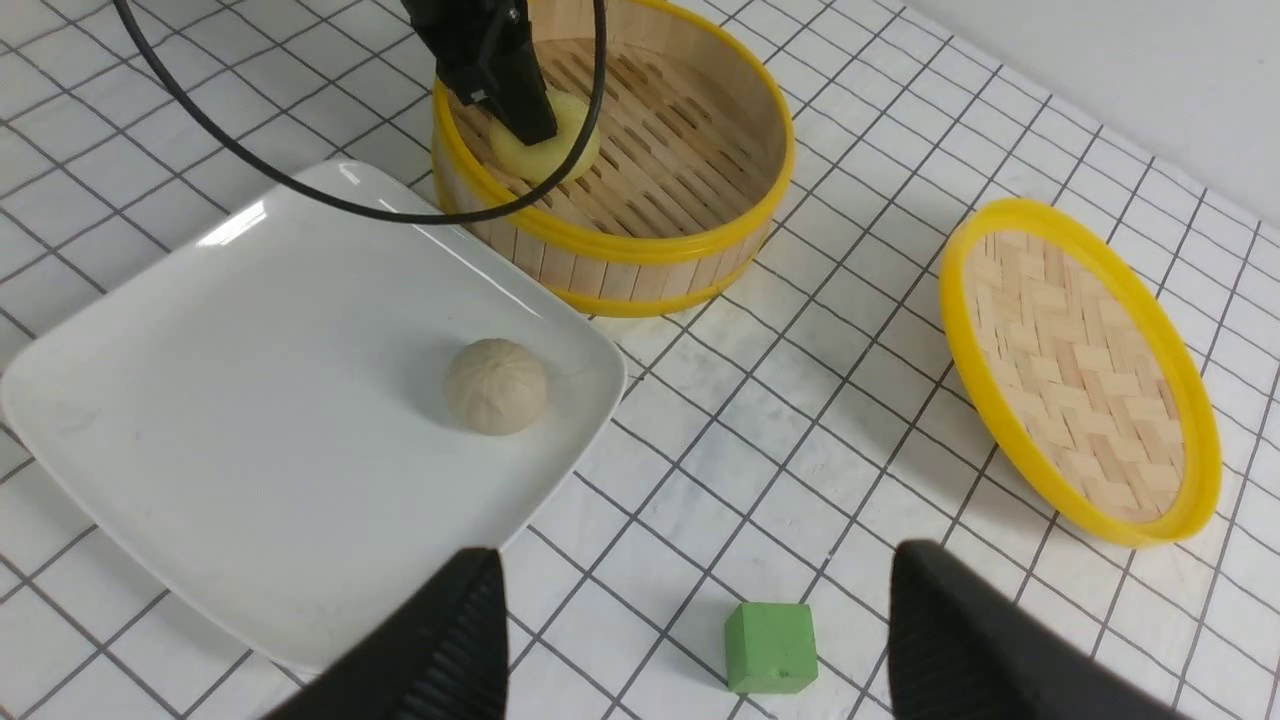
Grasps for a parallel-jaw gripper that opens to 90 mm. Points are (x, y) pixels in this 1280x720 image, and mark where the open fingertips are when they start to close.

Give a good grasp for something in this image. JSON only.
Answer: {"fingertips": [[426, 394], [562, 407]]}

